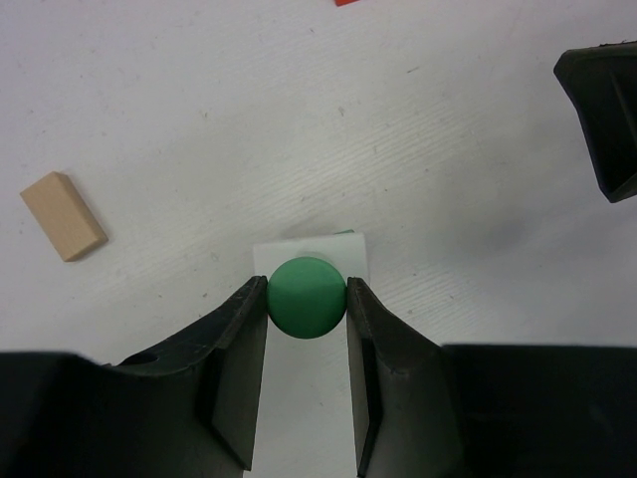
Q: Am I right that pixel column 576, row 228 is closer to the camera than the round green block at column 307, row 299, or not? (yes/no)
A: No.
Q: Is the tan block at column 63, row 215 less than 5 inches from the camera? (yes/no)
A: No.
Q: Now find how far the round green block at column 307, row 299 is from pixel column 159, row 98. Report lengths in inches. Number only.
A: 9.3
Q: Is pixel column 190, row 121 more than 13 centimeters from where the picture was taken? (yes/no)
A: Yes.
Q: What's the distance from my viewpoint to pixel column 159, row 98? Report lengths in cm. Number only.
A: 29.0
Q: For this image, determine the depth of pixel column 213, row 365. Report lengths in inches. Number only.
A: 3.0
